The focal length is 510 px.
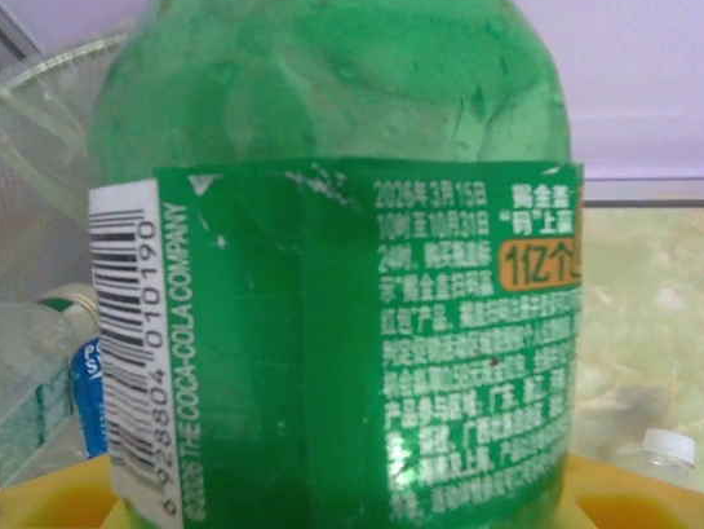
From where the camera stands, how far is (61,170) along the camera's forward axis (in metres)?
0.257

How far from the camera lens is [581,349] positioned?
416 millimetres

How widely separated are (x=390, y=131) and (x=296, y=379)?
27 millimetres

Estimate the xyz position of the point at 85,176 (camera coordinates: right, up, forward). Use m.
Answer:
(-0.142, 0.047, 0.268)

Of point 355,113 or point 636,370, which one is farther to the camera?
point 636,370

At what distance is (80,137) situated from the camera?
0.823 feet

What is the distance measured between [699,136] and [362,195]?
0.487 m

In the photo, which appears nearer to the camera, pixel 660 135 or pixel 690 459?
pixel 690 459

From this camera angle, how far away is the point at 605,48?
35.2 centimetres

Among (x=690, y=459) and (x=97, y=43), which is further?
(x=690, y=459)

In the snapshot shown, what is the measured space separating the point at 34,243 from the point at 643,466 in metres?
0.418

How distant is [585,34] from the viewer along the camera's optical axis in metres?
0.342

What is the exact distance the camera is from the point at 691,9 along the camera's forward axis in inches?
12.58

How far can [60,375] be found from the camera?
0.210 meters

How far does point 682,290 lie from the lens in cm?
42.3

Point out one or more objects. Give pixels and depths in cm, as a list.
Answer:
- green plastic bottle (348,309): 4.9 cm
- blue label (92,401): 20.5 cm
- bin (12,141): 23.5 cm

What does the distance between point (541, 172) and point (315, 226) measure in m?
0.026

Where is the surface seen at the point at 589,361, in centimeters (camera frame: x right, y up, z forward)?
(19.3, -7.9, 41.1)
